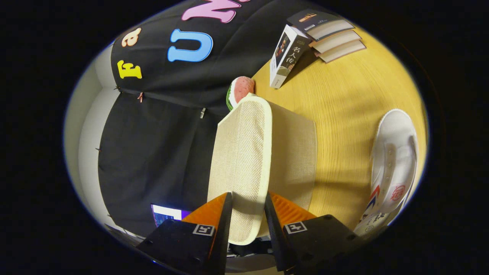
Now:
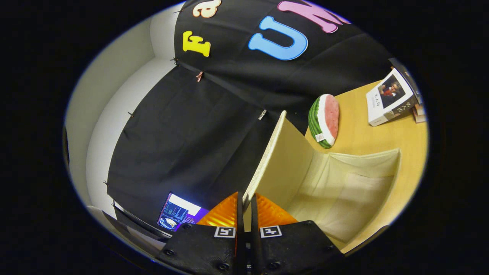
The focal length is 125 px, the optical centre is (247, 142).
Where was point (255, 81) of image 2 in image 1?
[184, 86]
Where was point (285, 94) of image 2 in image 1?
[214, 88]
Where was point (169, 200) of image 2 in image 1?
[154, 211]
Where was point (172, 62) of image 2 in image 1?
[116, 90]
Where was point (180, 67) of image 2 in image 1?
[123, 94]
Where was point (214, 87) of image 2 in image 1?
[155, 102]
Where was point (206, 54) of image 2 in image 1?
[139, 76]
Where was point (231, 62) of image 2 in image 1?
[161, 76]
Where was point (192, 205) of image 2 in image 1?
[174, 210]
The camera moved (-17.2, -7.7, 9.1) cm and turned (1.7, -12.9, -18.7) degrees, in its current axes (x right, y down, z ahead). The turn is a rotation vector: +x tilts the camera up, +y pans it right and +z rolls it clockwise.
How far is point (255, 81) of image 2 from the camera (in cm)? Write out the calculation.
Match in image 1: (184, 86)
Lens distortion: too large to triangulate
Depth: about 77.5 cm
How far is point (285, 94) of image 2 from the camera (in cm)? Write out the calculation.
Match in image 1: (214, 88)
Lens distortion: too large to triangulate
Depth: about 77.6 cm
